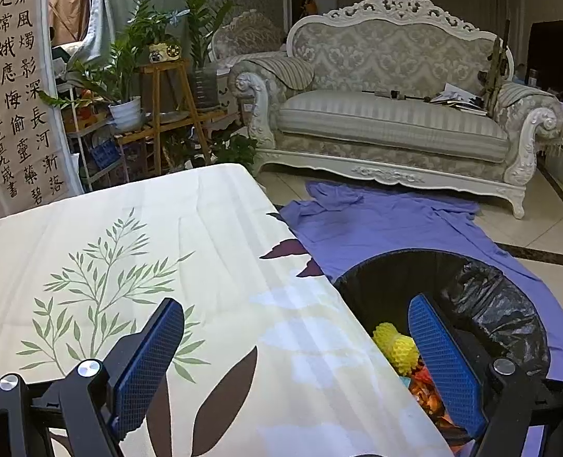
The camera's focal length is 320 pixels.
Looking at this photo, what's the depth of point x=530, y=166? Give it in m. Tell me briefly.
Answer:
1.3 m or so.
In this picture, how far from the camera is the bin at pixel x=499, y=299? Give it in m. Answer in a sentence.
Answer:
Its depth is about 0.3 m.
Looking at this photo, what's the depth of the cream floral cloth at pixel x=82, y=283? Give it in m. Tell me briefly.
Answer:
About 0.3 m from the camera.
